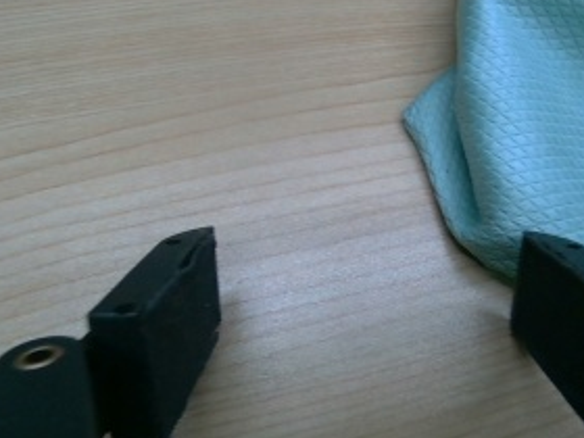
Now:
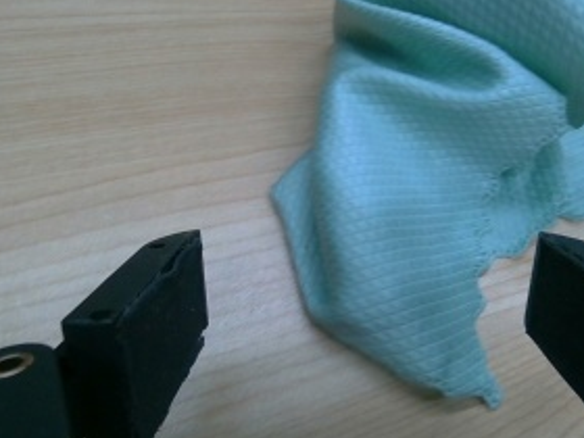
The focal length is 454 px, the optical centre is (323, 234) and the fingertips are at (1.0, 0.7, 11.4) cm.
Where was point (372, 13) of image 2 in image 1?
out of view
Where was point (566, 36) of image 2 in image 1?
out of view
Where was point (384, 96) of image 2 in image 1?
[537, 7]
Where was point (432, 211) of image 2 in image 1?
out of view
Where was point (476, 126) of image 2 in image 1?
out of view
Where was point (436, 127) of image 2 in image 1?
out of view
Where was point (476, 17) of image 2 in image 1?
out of view
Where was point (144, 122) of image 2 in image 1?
[265, 49]
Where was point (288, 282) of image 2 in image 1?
[429, 207]
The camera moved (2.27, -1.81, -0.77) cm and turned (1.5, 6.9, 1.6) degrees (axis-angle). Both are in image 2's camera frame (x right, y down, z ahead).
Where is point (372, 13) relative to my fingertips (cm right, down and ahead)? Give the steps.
Match in image 1: out of view, so can't triangulate
Depth by eye ≈ 13.8 cm
Right of the camera = (x - centre x) * depth / focal length = (372 - 323) * 13.8 / 454 = 1.5 cm
Down from the camera = (y - centre y) * depth / focal length = (13 - 234) * 13.8 / 454 = -6.7 cm
Offset = (right, down, depth) - fingertips = (1.5, -6.7, 13.8) - (1.0, 0.7, 11.4) = (0.5, -7.4, 2.4) cm
Would closing now pinch that exact spot? no
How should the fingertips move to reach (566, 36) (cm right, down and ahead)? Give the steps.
Match in image 1: out of view, so can't triangulate
Depth by eye ≈ 12.0 cm
Right of the camera = (x - centre x) * depth / focal length = (566 - 323) * 12.0 / 454 = 6.4 cm
Down from the camera = (y - centre y) * depth / focal length = (36 - 234) * 12.0 / 454 = -5.2 cm
Offset = (right, down, depth) - fingertips = (6.4, -5.2, 12.0) - (1.0, 0.7, 11.4) = (5.4, -5.9, 0.6) cm
Would closing now pinch that exact spot? no
